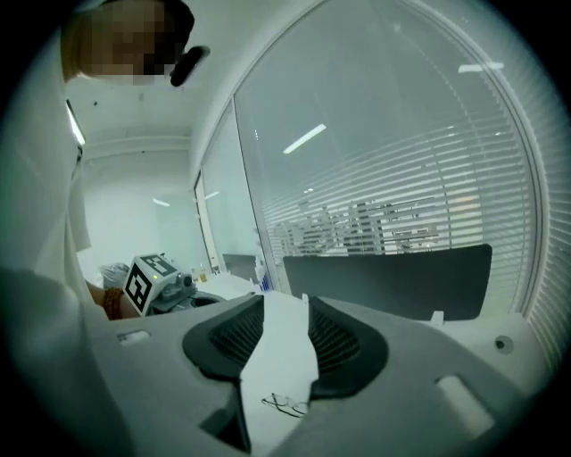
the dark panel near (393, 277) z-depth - 343 millimeters.
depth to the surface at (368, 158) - 369 millimeters.
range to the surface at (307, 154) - 529 millimeters.
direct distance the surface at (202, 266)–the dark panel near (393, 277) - 1700 millimeters.
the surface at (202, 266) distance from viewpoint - 1381 millimeters.
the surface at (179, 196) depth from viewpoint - 2032 millimeters.
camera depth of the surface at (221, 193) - 1215 millimeters.
